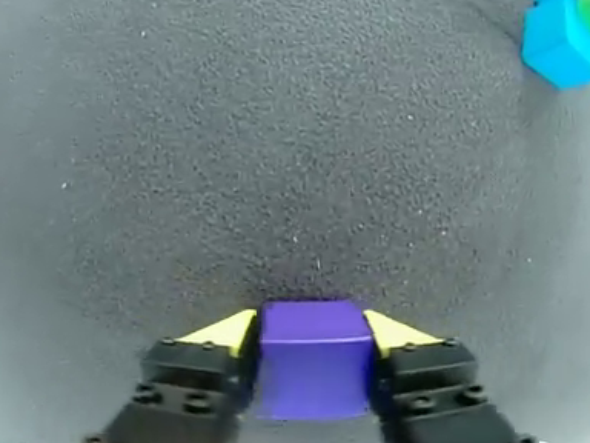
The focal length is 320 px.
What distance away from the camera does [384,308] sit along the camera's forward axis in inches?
4.51

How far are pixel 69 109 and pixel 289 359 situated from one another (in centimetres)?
11.8

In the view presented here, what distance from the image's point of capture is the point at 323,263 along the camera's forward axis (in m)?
0.11

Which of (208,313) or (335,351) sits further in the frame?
(208,313)

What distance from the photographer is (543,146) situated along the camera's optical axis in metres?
0.11

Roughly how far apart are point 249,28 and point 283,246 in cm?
7.7

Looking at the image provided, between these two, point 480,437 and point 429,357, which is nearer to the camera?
point 480,437

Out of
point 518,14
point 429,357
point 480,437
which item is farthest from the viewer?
point 518,14

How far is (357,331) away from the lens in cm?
9.1

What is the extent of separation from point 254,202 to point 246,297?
34mm

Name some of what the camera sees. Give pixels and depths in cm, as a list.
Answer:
- purple cube (315,356): 8.9 cm

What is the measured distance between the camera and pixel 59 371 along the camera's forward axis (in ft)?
0.36

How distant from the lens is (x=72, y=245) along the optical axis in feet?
0.34

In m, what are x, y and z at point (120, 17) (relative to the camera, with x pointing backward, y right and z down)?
(-0.092, -0.068, -0.076)

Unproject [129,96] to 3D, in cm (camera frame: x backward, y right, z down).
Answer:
(-9.8, -5.9, -4.3)

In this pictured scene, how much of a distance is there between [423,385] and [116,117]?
126 millimetres

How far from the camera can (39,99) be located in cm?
9.4

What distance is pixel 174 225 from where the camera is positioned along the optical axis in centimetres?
10.5
